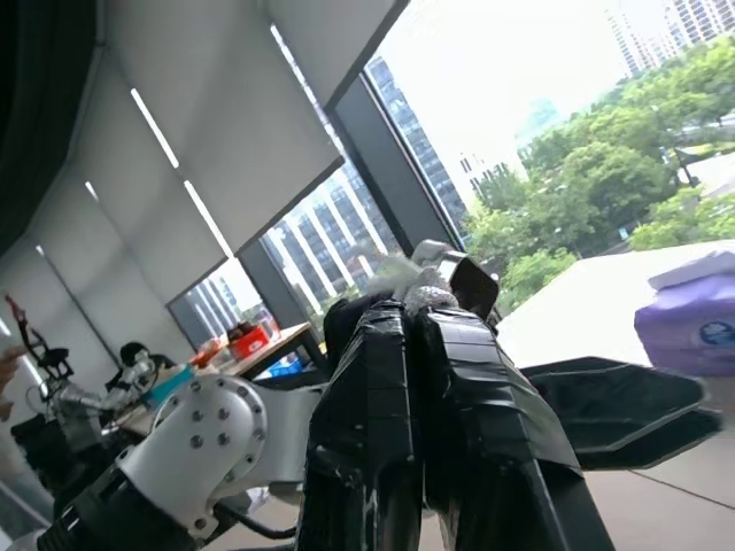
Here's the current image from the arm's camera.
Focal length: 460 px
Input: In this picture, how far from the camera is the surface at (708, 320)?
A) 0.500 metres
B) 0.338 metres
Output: B)
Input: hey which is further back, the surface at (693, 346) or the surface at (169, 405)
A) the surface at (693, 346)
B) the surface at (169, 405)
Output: A)
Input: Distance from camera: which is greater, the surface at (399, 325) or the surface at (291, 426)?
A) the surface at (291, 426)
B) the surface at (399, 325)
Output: A)
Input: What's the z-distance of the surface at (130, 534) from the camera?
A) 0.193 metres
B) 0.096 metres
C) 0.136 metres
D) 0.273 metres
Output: A)
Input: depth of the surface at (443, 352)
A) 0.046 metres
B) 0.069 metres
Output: B)
